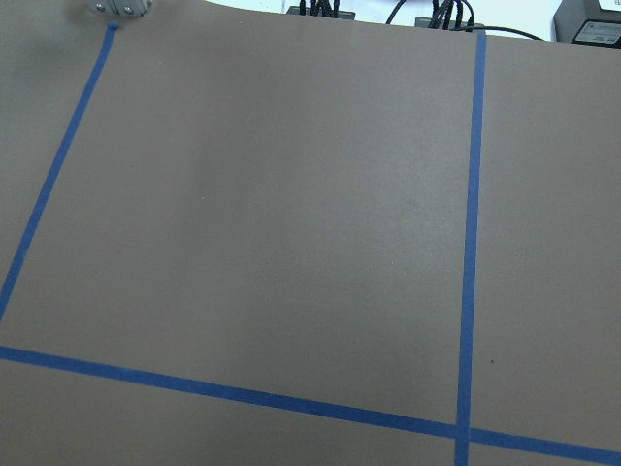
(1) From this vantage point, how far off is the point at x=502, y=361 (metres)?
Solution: 0.360 metres.
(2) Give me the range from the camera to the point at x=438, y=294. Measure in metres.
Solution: 0.382 metres.
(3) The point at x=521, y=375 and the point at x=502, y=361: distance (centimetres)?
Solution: 1.7 centimetres.
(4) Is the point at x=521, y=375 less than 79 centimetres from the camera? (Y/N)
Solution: Y.
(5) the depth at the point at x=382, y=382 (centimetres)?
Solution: 35.6 centimetres.
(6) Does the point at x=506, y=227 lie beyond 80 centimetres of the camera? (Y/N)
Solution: N.
